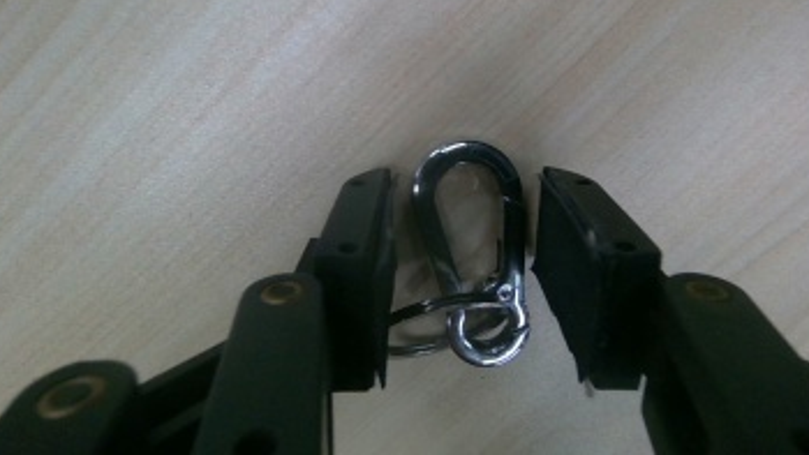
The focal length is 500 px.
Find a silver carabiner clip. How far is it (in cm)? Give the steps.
Position in the image: (498, 299)
Edges: (456, 351), (484, 145)
Size in pixels = sqrt((484 - 456)^2 + (351 - 145)^2) = 208 px
Physical size: about 4.1 cm
Distance from the camera = focal length * physical size / size in pixels = 500 * 4.1 / 208 = 9.9 cm
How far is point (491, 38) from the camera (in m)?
0.102
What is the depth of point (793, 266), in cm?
11.7
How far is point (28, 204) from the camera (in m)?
0.103
